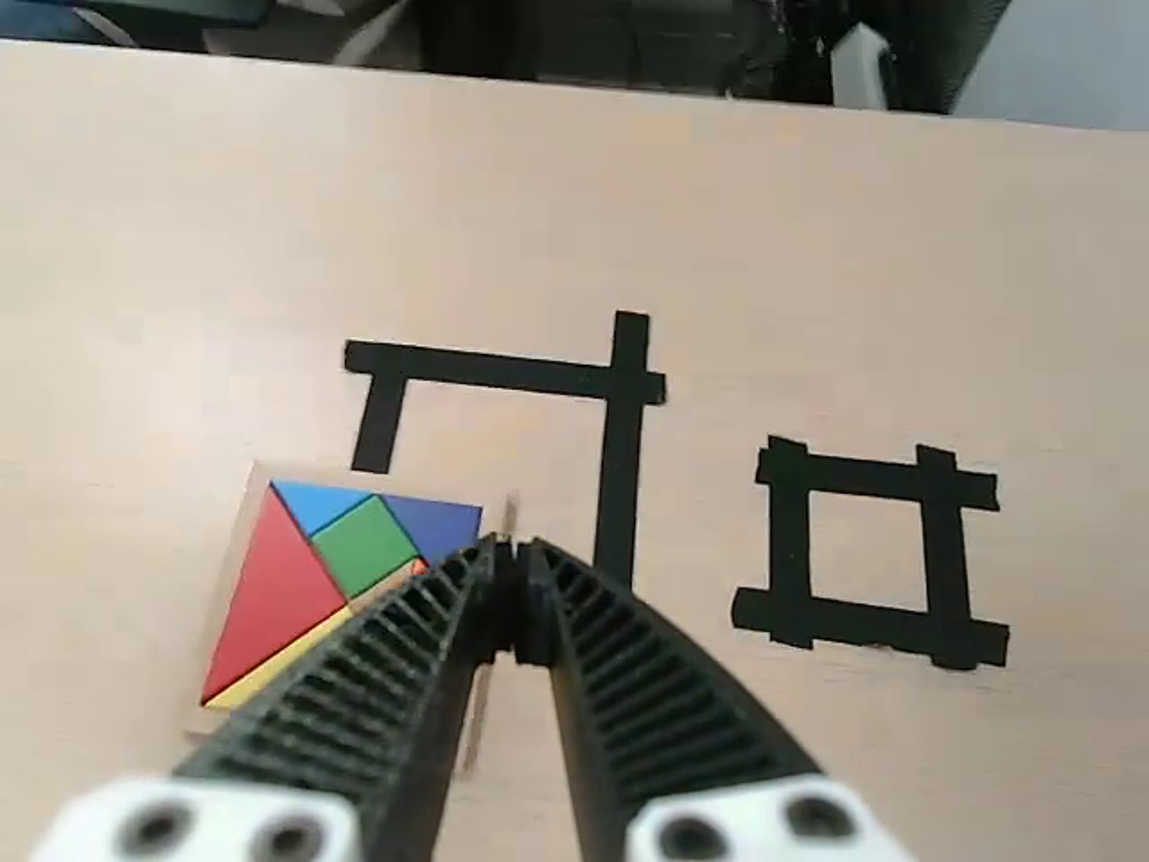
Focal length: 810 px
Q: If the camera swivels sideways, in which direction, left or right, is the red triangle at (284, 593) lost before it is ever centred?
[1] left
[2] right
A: 2
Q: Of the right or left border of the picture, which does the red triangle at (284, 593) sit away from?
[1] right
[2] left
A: 1
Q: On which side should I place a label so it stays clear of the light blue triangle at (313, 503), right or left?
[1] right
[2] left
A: 1
